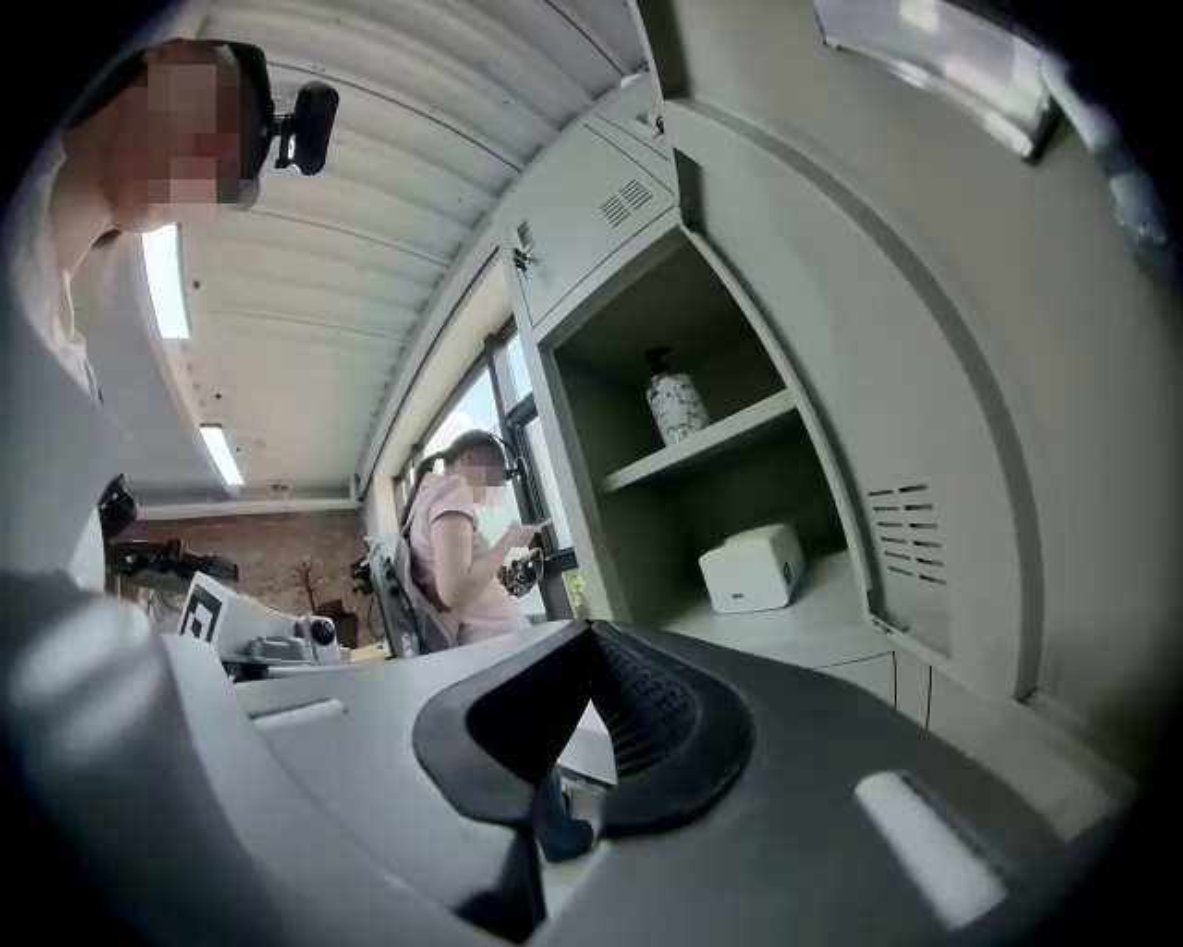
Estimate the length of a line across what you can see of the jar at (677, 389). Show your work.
Real size: about 6.9 cm
Edge pixels: (648, 402), (694, 383)
Size in the image = sqrt((694 - 648)^2 + (402 - 383)^2) = 50 px
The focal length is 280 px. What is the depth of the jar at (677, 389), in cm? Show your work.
Distance from the camera = focal length * real size / size in the image = 280 * 6.9 / 50 = 38.6 cm
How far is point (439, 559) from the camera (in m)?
0.555
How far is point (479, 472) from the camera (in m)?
0.789
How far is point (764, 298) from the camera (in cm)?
19.0
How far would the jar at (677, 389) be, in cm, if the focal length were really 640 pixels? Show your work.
Distance from the camera = focal length * real size / size in the image = 640 * 6.9 / 50 = 88.3 cm
